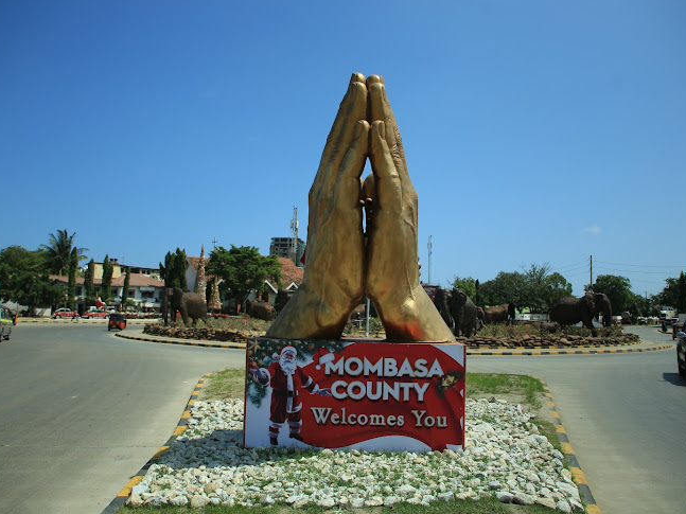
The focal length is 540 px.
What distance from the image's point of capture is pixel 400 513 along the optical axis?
4552mm

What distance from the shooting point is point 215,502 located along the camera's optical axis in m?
4.81

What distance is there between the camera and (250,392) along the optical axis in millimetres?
6609

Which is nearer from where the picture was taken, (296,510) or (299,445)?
(296,510)

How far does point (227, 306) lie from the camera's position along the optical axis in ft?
188

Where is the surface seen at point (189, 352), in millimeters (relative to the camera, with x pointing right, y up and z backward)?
(-5505, -3418, -19480)

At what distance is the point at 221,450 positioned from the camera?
6.49 m

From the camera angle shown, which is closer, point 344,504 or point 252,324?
point 344,504

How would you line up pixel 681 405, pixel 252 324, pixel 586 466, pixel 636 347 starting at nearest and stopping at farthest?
pixel 586 466
pixel 681 405
pixel 636 347
pixel 252 324

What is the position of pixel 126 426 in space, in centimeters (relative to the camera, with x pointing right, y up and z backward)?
(-322, -253, -813)

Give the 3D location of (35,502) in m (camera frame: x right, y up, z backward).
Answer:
(-2.79, -2.24, -4.97)

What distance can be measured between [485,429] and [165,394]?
6.43m

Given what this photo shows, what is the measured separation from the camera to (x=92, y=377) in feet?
42.7

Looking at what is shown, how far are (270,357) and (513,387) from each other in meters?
6.55

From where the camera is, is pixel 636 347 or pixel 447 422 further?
pixel 636 347

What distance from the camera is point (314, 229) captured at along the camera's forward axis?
7.37 meters

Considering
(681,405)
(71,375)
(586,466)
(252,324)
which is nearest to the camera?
(586,466)

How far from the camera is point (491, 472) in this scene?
565cm

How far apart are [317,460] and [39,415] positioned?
5.32 metres

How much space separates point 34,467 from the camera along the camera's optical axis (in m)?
5.99

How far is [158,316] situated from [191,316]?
94.1ft

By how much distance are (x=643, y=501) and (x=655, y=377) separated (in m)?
9.81

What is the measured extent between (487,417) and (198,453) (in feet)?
15.0
